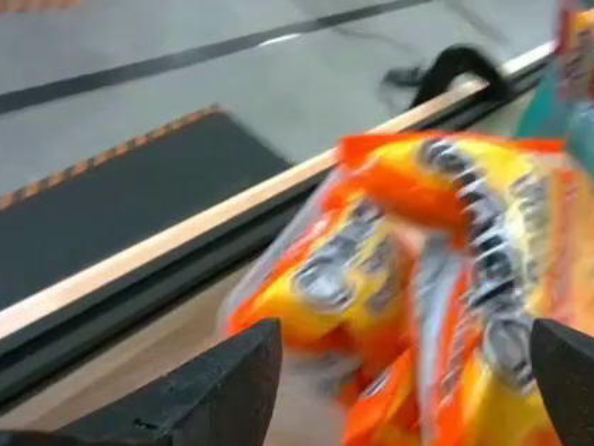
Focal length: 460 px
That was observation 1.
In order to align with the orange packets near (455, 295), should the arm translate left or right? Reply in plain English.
Right!

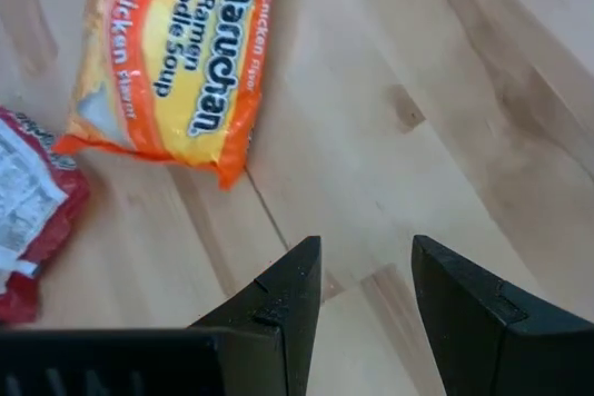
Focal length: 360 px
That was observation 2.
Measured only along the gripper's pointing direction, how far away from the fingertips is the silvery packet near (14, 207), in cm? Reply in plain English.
It's 10.0 centimetres.

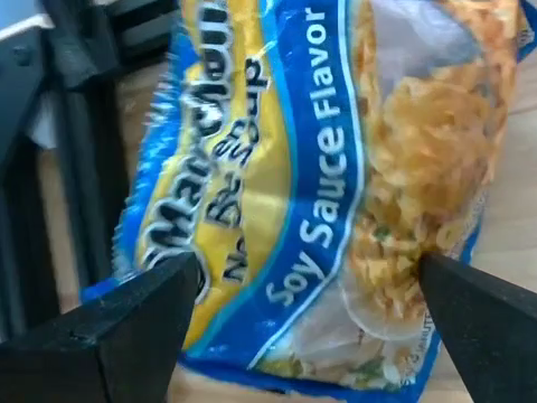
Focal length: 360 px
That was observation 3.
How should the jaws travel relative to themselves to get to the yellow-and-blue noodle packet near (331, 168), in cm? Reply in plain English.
Estimate: 0.4 centimetres right, 3.1 centimetres up and 0.2 centimetres back.

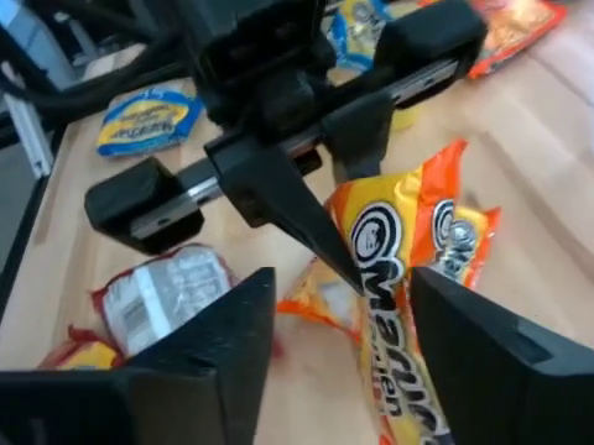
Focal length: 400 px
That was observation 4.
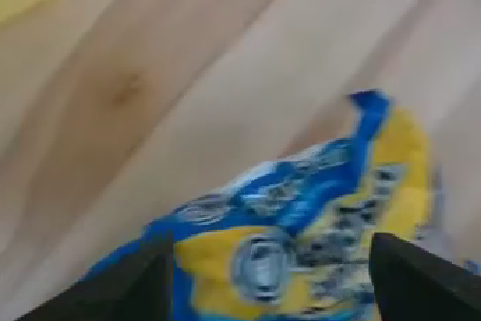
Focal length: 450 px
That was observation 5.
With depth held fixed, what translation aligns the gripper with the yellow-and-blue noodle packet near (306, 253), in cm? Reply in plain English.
Move 1.1 centimetres right and 1.2 centimetres down to align with the yellow-and-blue noodle packet near (306, 253).

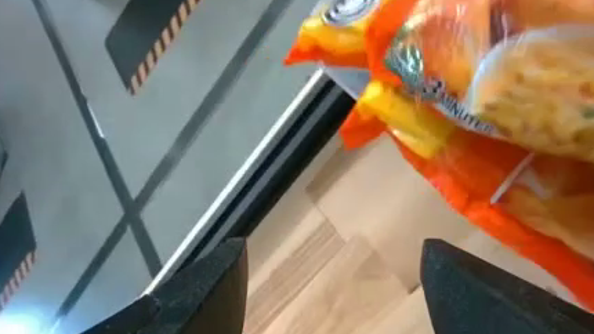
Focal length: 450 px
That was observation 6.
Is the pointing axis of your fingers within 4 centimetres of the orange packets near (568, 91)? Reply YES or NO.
NO.

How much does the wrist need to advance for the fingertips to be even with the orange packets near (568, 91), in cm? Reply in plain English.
0.6 centimetres from the fingertips.

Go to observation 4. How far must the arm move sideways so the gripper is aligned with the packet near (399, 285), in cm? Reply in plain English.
For the packet near (399, 285): 1.7 centimetres right.

